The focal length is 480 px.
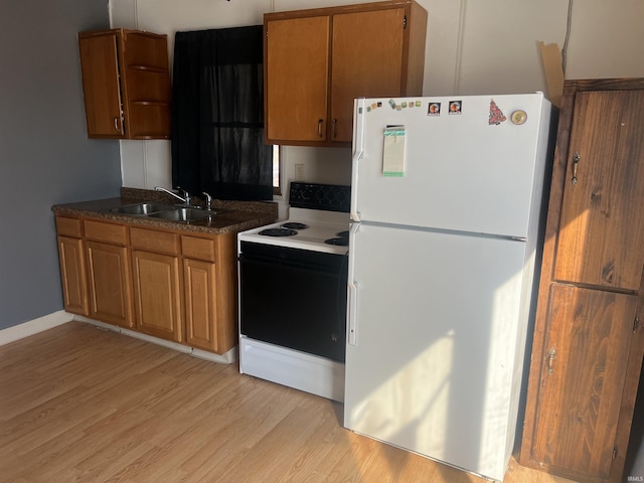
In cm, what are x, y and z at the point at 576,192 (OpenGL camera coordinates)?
(100, 19, -190)

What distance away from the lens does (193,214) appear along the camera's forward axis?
3.43 metres

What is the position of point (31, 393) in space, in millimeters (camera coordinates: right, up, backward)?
(-1618, -850, -2697)

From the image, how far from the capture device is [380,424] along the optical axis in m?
2.30

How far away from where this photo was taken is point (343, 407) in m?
2.59

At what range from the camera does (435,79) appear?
104 inches

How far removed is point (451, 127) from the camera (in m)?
1.87

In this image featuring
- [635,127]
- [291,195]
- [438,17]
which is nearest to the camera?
[635,127]

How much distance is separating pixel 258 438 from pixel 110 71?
2627 mm

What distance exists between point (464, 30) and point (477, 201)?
45.8 inches

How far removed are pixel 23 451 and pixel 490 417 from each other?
210 centimetres

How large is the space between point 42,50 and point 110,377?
87.9 inches

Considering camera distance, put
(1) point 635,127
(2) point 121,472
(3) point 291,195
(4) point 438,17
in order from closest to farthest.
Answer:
(1) point 635,127 → (2) point 121,472 → (4) point 438,17 → (3) point 291,195

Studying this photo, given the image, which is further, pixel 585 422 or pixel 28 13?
pixel 28 13

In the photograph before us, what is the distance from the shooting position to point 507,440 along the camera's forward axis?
2.06 meters

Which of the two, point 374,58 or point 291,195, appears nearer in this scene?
point 374,58

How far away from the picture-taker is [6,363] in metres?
3.03

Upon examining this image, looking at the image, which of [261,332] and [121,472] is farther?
[261,332]

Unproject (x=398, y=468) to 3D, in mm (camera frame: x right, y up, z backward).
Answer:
(343, -1010, -2154)

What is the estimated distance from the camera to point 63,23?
3.38 metres

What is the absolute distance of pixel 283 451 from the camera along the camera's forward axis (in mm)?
2258

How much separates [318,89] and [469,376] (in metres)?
1.64

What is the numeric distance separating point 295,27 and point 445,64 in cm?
83
